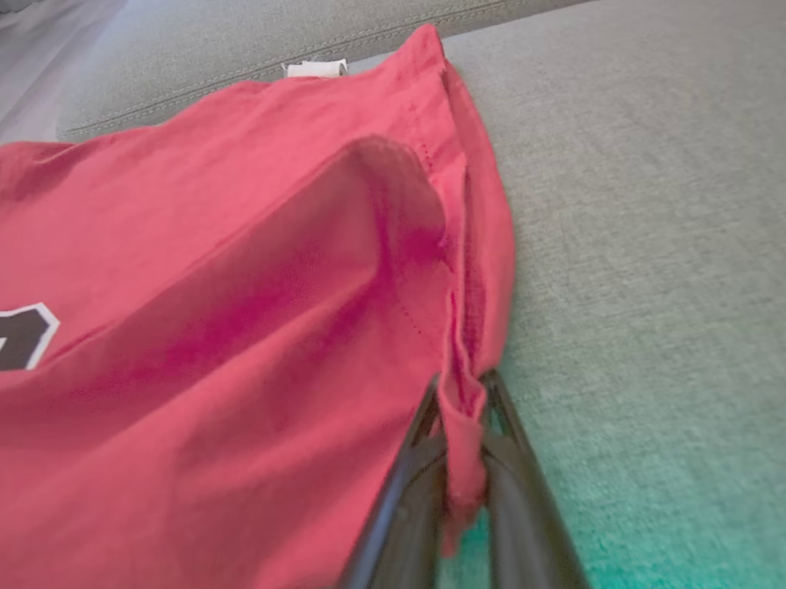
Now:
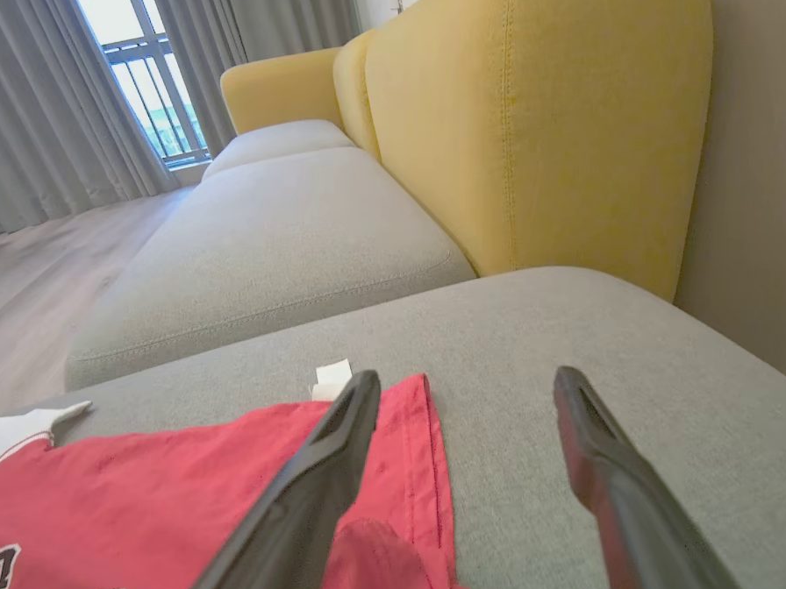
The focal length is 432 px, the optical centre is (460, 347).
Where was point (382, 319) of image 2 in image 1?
[503, 39]
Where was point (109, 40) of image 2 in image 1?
out of view
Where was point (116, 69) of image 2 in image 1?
out of view
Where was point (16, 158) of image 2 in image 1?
out of view
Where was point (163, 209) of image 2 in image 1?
out of view
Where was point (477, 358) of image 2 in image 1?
[723, 97]
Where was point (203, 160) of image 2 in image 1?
out of view
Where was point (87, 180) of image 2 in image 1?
out of view
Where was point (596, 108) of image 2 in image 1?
out of view
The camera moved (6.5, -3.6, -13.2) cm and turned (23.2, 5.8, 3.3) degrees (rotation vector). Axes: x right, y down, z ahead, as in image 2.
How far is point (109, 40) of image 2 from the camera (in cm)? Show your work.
Match in image 1: out of view, so can't triangulate
Depth ~ 269.5 cm
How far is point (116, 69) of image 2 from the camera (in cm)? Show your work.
Match in image 1: out of view, so can't triangulate
Depth ~ 276.8 cm
